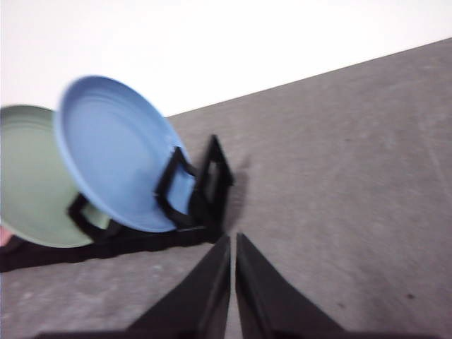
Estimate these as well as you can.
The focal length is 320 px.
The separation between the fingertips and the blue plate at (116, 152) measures two hundred ninety-seven millimetres.
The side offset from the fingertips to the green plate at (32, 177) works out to two hundred fifty millimetres to the left.
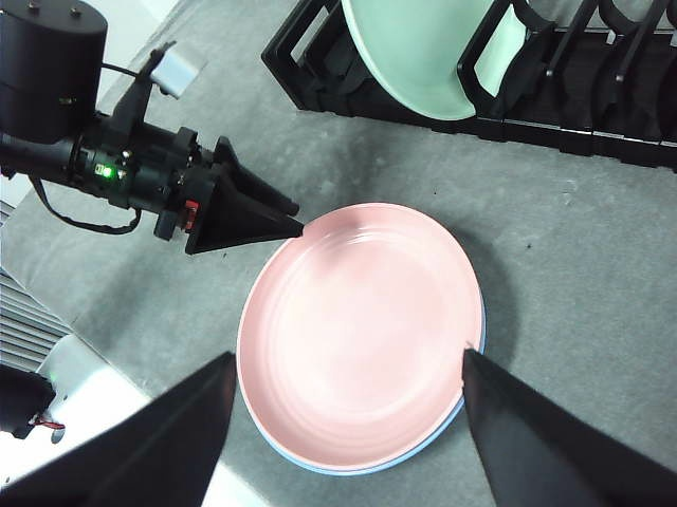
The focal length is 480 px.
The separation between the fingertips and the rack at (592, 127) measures three hundred twelve millimetres.
